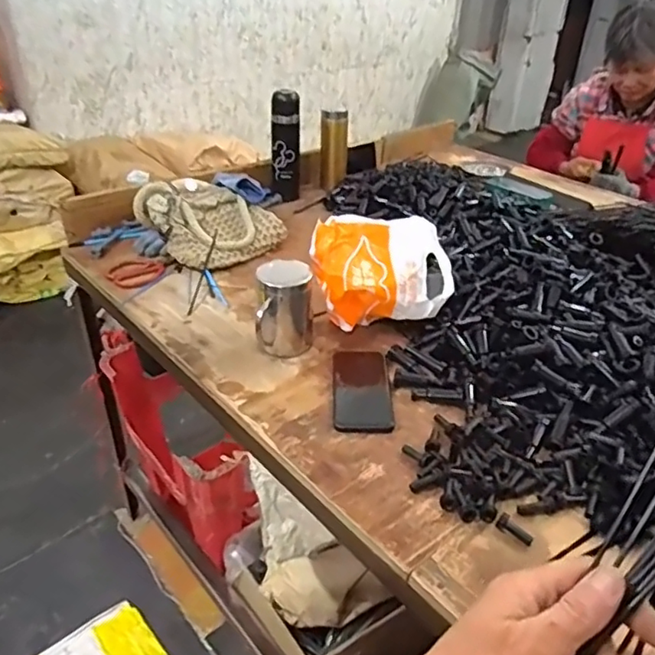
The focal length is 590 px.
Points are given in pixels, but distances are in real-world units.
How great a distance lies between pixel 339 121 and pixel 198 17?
1.57m

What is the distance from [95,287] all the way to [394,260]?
0.53 m

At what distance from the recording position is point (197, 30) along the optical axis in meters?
2.51

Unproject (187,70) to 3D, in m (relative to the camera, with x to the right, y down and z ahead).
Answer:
(-0.614, -1.131, 2.574)

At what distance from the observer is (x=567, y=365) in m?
0.75

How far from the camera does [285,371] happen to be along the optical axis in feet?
2.68

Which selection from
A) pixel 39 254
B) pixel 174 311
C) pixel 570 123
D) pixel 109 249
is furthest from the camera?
pixel 39 254

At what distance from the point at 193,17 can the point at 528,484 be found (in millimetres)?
2502

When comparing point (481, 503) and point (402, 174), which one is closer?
point (481, 503)

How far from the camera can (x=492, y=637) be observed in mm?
275

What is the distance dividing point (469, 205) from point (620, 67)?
66.8 centimetres

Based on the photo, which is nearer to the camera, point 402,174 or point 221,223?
point 221,223

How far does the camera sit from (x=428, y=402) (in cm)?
75.8

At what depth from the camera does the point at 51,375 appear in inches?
70.88

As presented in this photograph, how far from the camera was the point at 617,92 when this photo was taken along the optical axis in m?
1.52

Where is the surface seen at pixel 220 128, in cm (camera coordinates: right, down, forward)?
(-50.8, -94.8, 278.5)

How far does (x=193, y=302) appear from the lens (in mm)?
952

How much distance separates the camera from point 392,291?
819 mm

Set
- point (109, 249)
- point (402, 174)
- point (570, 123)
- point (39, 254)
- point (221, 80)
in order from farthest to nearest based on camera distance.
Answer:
point (221, 80) > point (39, 254) > point (570, 123) > point (402, 174) > point (109, 249)

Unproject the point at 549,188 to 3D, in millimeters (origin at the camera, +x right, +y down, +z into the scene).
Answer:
(515, -323, 1361)

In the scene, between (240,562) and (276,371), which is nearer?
(276,371)

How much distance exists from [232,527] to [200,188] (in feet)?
2.21

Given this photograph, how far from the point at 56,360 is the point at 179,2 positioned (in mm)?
1576
